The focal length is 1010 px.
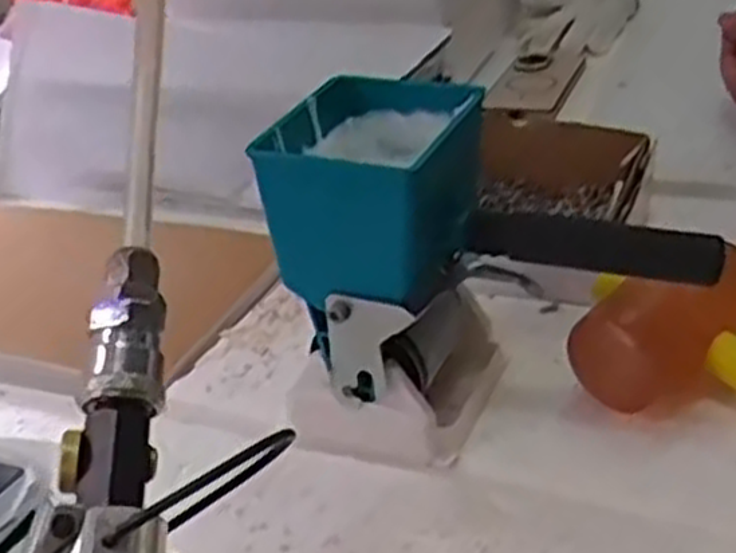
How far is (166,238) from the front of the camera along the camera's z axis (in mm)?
917

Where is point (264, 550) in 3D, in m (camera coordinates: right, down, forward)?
(-0.053, 0.140, 0.518)

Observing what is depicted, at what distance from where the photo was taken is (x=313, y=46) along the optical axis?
41.75 inches

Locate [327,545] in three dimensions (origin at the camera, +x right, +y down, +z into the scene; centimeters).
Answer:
(-2.0, 13.6, 51.2)

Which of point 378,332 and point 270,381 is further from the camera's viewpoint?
point 270,381

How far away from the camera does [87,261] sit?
0.930 meters

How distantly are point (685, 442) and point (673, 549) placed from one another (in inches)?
3.05

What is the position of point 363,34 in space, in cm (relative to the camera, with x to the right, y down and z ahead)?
(-0.4, -25.4, 105.6)

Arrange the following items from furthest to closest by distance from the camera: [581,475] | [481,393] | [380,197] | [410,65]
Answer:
[410,65] → [481,393] → [581,475] → [380,197]

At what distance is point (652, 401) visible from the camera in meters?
0.560

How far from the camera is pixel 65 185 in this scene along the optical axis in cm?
103.3

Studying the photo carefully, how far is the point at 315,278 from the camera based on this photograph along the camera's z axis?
0.524 metres

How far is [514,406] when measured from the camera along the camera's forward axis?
0.601 metres

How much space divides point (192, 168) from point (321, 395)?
1.465 feet

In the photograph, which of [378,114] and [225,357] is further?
[225,357]

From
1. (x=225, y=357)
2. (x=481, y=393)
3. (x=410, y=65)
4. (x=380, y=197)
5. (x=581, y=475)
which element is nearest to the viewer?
(x=380, y=197)

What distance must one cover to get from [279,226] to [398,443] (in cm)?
13.9

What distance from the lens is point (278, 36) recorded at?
1.065 meters

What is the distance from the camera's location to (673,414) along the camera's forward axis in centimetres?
56.2

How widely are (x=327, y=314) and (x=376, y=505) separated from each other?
10.3 cm

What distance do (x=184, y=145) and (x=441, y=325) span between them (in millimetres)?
441

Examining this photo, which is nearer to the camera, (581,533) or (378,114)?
(581,533)

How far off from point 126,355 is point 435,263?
32.0 cm
